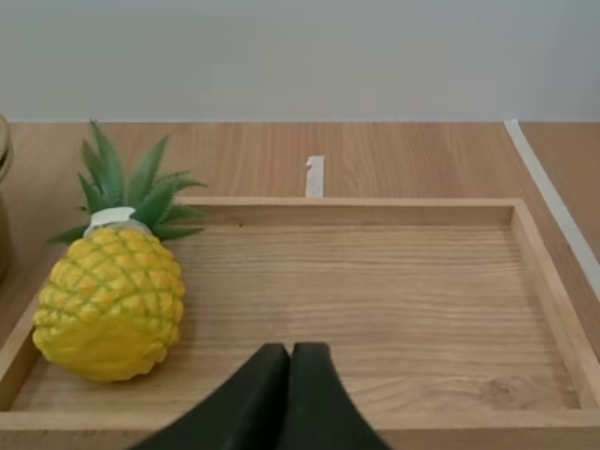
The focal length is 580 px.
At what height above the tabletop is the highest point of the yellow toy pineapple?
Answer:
6.5 cm
